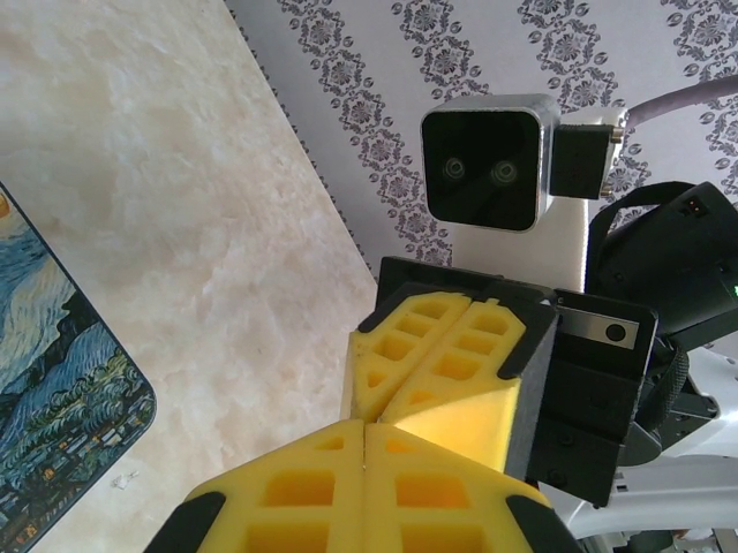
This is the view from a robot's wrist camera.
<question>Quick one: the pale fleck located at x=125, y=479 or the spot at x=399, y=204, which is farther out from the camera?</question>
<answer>the spot at x=399, y=204</answer>
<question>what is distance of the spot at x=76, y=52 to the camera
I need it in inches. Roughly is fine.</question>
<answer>13 inches</answer>
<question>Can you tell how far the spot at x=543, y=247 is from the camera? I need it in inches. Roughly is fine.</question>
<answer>6 inches</answer>
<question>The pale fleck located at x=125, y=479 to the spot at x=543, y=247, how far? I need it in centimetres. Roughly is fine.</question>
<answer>25 centimetres</answer>
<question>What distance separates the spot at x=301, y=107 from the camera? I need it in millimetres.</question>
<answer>666 millimetres</answer>
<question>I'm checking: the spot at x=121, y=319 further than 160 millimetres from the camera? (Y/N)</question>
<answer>Y</answer>
